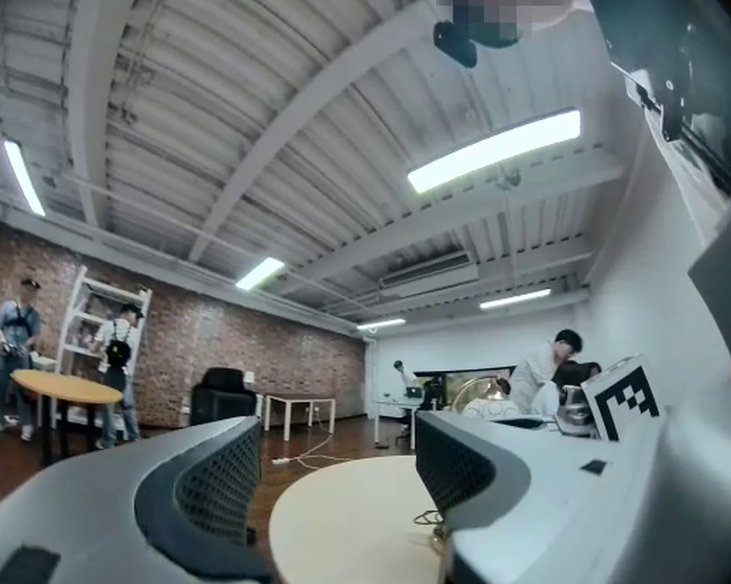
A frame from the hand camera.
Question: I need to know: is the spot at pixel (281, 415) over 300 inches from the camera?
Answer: no

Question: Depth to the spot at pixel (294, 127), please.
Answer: The spot at pixel (294, 127) sits about 123.3 centimetres away.

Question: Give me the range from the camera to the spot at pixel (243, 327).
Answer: The camera is 363.5 centimetres from the spot at pixel (243, 327).

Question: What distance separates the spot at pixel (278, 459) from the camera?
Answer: Looks like 217.1 centimetres.

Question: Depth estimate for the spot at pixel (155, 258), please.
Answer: It's about 238.7 centimetres away.

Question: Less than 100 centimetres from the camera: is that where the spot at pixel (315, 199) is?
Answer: no

